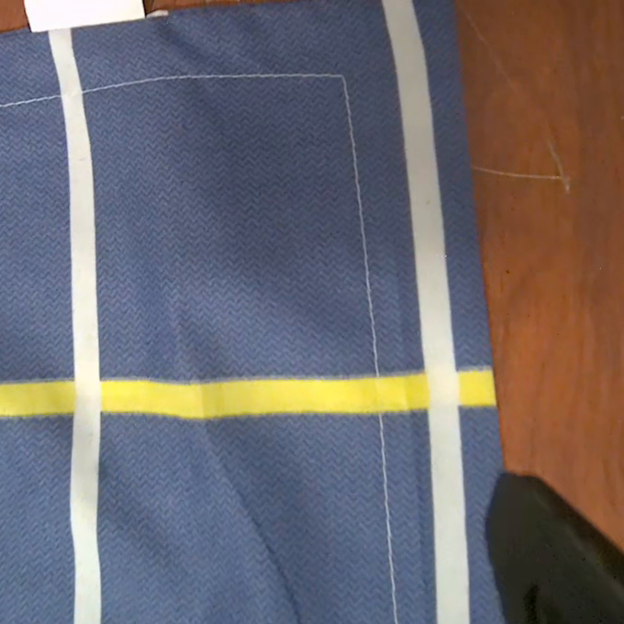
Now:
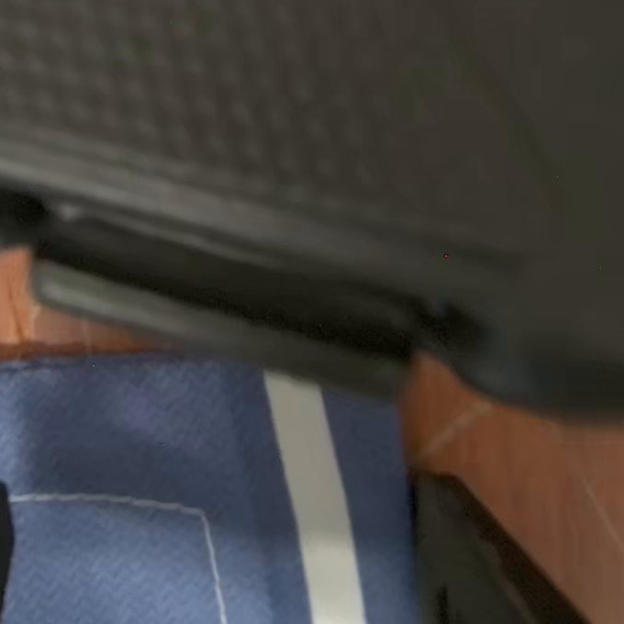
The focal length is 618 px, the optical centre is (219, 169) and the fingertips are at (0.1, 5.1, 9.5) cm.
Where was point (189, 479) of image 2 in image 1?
[336, 59]
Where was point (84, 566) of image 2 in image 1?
[272, 114]
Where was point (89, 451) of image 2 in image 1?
[279, 50]
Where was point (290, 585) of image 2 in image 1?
[391, 111]
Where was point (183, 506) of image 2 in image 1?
[331, 74]
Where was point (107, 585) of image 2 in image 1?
[284, 124]
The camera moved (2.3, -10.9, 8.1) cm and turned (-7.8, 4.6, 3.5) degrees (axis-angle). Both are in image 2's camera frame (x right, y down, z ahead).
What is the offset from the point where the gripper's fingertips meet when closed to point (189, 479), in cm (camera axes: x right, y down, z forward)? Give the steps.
In image 1: (336, 59)
Lens distortion: small
With the camera's turn undone = (336, 59) rotated by (7.8, -4.6, -3.5) degrees = (279, -34)
Parallax in y = -34 - 479 = -513 px
Pixels from centre = -34 - 169 = -203 px
Depth = (focal length * move down - pixels from centre * move ahead) / parallax = (618 * (-10.9) - (-203) * 8.1) / (-513) = (-6736.2 - (-1644.3)) / (-513) = -5091.9 / (-513) = 9.9 cm
Right of the camera ~ -0.5 cm
Down from the camera ~ 4.7 cm
From the fingertips = (right, down, depth) - fingertips = (-0.5, 4.7, 9.9) - (0.1, 5.1, 9.5) = (-0.6, -0.4, 0.4) cm
Would closing now pinch that exact spot? maybe
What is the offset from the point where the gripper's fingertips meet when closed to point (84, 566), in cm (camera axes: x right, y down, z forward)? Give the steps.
In image 1: (272, 114)
Lens distortion: small
With the camera's turn undone = (272, 114) rotated by (7.8, -4.6, -3.5) degrees = (217, 26)
Parallax in y = 26 - 566 = -540 px
Pixels from centre = 26 - 169 = -143 px
Depth = (focal length * move down - pixels from centre * move ahead) / parallax = (618 * (-10.9) - (-143) * 8.1) / (-540) = (-6736.2 - (-1158.3)) / (-540) = -5577.9 / (-540) = 10.3 cm
Right of the camera ~ -2.2 cm
Down from the camera ~ 6.2 cm
From the fingertips = (right, down, depth) - fingertips = (-2.2, 6.2, 10.3) - (0.1, 5.1, 9.5) = (-2.3, 1.1, 0.8) cm
Would closing now pinch that exact spot? maybe
